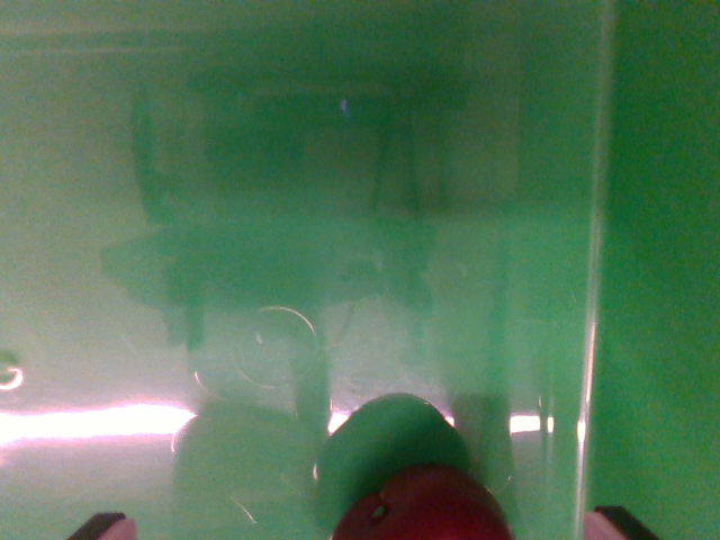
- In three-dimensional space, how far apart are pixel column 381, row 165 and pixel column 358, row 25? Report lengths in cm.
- approx 3.7 cm
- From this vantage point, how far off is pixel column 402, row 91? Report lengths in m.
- Somewhere near 0.188 m.
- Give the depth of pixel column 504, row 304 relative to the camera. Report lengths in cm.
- About 20.8 cm from the camera.
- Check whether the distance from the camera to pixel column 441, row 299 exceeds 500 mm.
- No.
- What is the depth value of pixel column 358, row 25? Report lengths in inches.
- Depth: 7.2 in.
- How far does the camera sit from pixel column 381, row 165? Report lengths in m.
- It's 0.192 m away.
